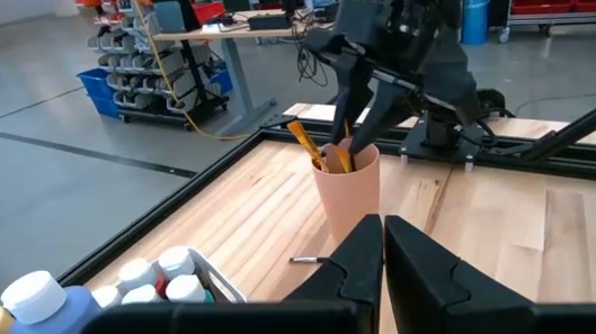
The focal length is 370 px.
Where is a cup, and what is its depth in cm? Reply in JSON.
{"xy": [348, 190], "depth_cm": 39.0}
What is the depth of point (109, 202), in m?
2.286
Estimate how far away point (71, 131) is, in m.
3.381
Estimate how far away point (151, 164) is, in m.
2.654
